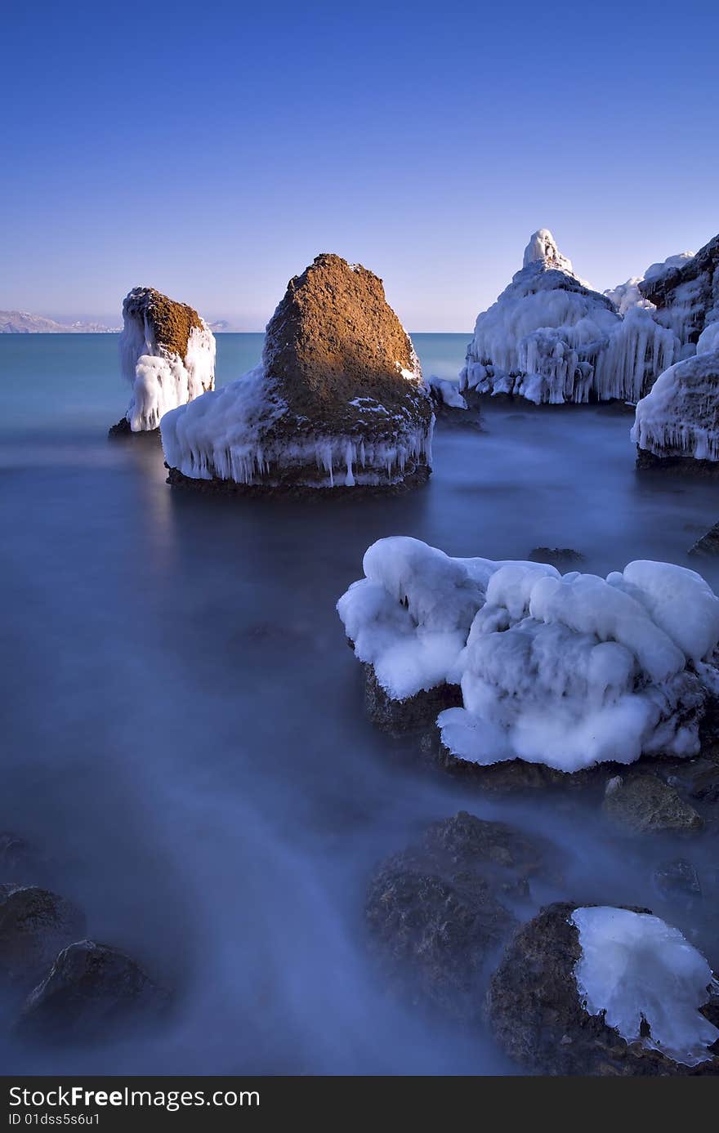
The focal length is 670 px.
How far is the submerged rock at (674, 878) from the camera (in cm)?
283.8
